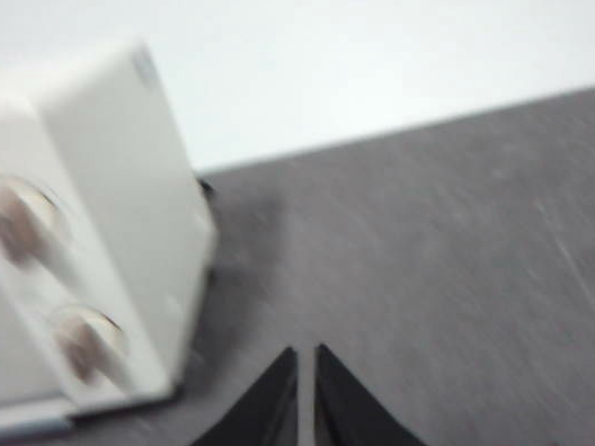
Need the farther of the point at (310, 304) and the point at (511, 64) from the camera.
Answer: The point at (511, 64)
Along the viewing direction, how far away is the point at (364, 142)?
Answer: 71.9 centimetres
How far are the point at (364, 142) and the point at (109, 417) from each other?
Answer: 50.2 centimetres
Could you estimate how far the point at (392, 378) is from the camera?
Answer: 31.5 centimetres
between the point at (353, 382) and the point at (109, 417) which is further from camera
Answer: The point at (109, 417)
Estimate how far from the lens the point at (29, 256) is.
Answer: 24.8 centimetres
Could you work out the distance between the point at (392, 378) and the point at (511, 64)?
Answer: 53.8 centimetres
